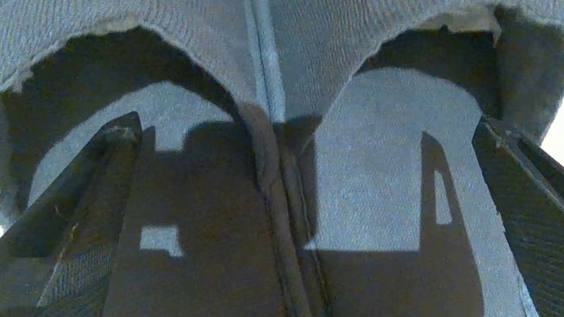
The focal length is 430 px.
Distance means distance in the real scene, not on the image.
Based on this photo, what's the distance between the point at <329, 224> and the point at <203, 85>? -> Roughly 65 mm in a straight line.
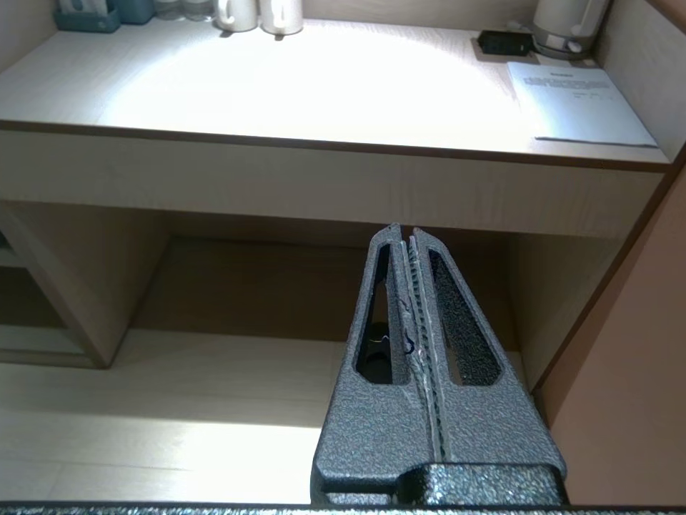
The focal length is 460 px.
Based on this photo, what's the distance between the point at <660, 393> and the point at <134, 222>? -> Roughly 1331 mm in a straight line.
